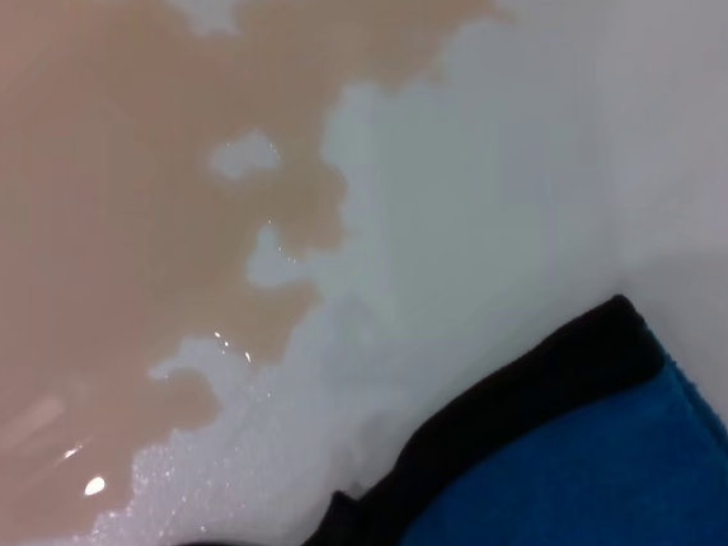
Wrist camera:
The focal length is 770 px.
Measure how far point (85, 502) and point (20, 382) are from each other. (in mm) Format: JSON
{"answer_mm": 31}
how far away is point (20, 382) from the camera in this shot
(in mm) Format: JSON
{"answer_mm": 181}
How far into the scene is point (287, 330), counting from the camera (mm)? Format: JSON
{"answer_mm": 183}
Estimate the distance between the camera and point (301, 81). (in mm) Format: JSON
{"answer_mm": 192}
Compute the depth of point (463, 290) in camera coordinates. (in mm) Format: JSON
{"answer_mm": 184}
How far from the camera would you say point (85, 502) is (mm)? Format: JSON
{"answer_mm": 177}
